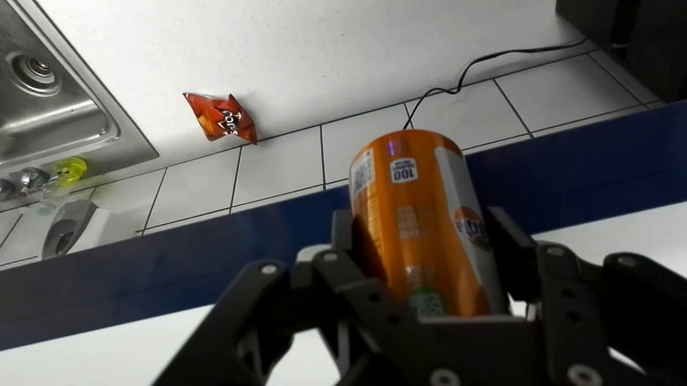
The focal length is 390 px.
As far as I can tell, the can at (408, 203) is 14 centimetres from the camera.
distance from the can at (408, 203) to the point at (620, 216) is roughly 13 centimetres
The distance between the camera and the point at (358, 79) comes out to 85 centimetres.
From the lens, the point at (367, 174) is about 16 centimetres away.
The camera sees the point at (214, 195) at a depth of 86 centimetres.
